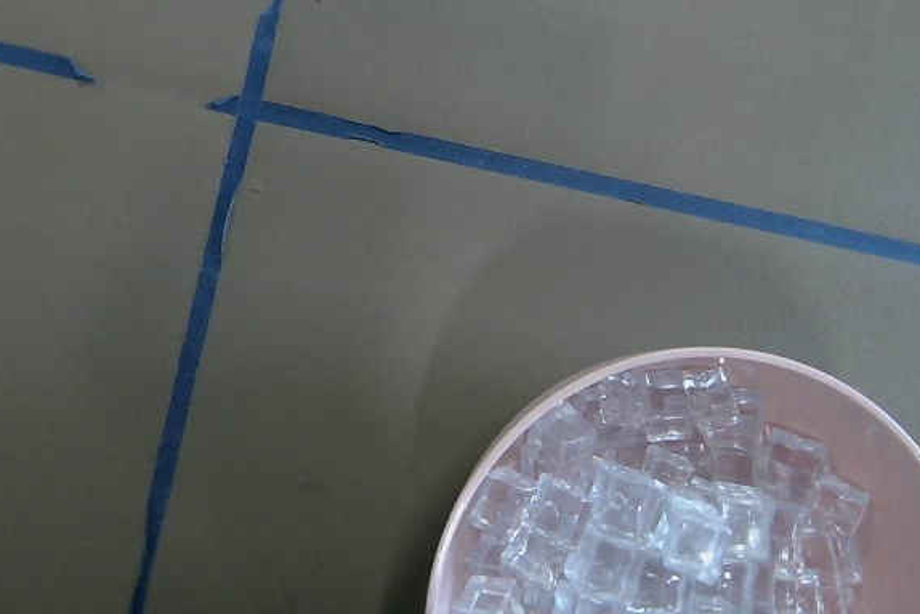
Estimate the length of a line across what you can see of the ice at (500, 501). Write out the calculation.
True span ≈ 2.8 cm
Edges: (487, 531), (515, 469)
Apparent span = √((515 - 487)² + (531 - 469)²) = 68 px
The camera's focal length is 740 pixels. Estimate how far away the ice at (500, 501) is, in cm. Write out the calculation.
Depth = focal length · true span / apparent span = 740 · 2.8 / 68 = 30.5 cm
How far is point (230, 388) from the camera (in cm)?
35.7
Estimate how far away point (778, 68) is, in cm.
36.6
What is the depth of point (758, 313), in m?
0.37
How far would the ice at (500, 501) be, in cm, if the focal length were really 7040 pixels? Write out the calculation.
Depth = focal length · true span / apparent span = 7040 · 2.8 / 68 = 289.9 cm
